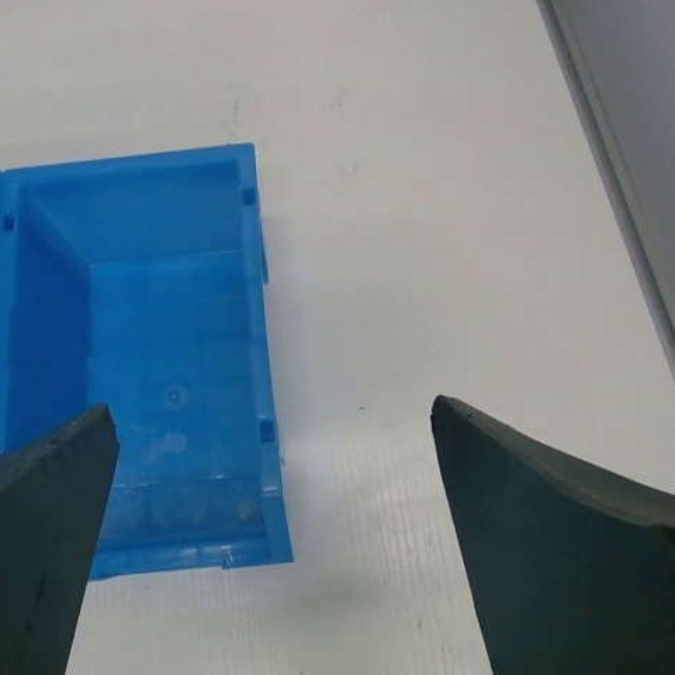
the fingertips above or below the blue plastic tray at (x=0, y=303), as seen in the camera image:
Below
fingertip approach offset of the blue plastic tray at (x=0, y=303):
12.8 centimetres
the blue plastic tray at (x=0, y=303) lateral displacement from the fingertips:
Left by 15.2 centimetres
